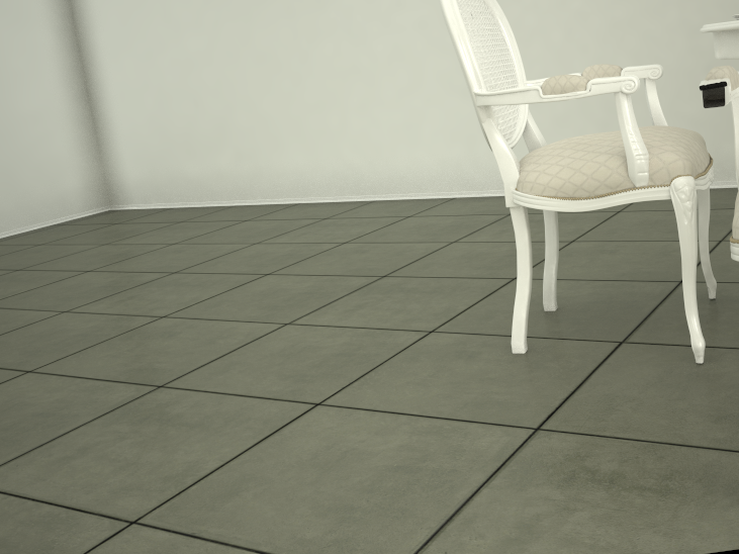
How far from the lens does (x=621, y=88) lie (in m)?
2.10

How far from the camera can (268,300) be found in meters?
3.50

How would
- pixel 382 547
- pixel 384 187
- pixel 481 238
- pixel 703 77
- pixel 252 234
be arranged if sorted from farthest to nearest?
1. pixel 384 187
2. pixel 252 234
3. pixel 703 77
4. pixel 481 238
5. pixel 382 547

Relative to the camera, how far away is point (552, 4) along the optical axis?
4.71 meters

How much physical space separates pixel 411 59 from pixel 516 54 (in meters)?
2.69

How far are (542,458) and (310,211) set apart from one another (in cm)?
390

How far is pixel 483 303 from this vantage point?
3.02 m

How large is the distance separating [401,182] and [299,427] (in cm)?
351

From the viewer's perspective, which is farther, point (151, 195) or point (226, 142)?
point (151, 195)

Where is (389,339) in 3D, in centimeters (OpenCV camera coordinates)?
(6, 19, 279)

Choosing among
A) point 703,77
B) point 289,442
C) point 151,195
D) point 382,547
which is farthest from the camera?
point 151,195

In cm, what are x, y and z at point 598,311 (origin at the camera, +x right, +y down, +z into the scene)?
(71, 11, 275)

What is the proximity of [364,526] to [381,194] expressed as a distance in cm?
411

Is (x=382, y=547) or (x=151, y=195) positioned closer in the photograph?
(x=382, y=547)

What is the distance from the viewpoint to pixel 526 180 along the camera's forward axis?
233 centimetres

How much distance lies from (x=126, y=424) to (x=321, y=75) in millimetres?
3695

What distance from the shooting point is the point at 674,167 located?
6.94 feet

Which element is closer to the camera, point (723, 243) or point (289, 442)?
point (289, 442)

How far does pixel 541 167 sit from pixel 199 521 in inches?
47.6

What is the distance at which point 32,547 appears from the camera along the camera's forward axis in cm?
183

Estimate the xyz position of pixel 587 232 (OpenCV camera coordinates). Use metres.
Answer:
(0.96, -0.20, 3.89)

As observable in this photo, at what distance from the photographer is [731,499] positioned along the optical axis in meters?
1.57

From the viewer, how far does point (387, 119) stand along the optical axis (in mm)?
5503
